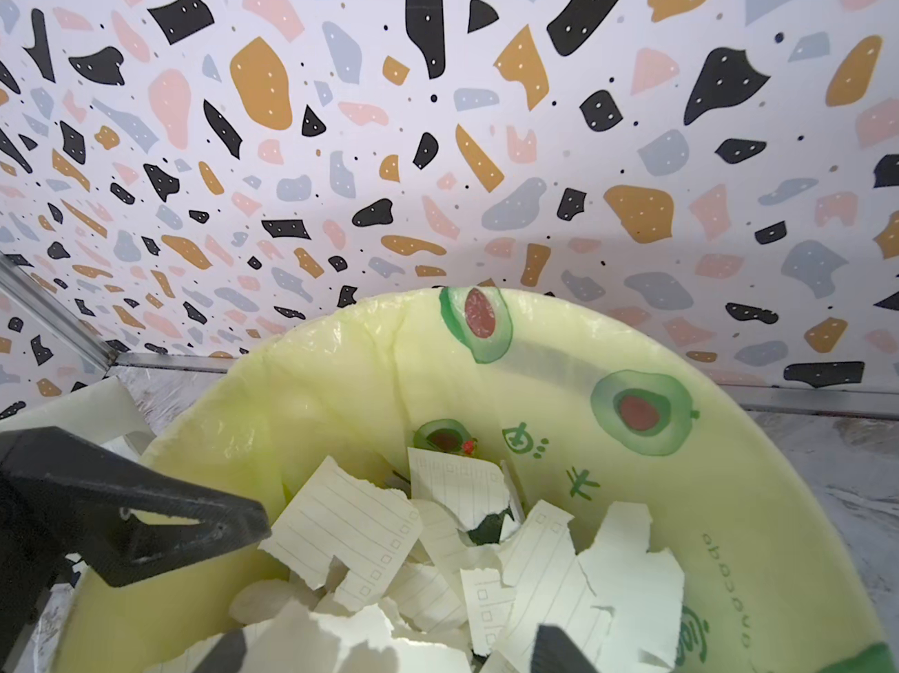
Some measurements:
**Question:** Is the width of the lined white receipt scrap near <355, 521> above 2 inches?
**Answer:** Yes

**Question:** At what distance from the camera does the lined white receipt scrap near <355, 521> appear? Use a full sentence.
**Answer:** From the lens, the lined white receipt scrap near <355, 521> is about 10.1 inches away.

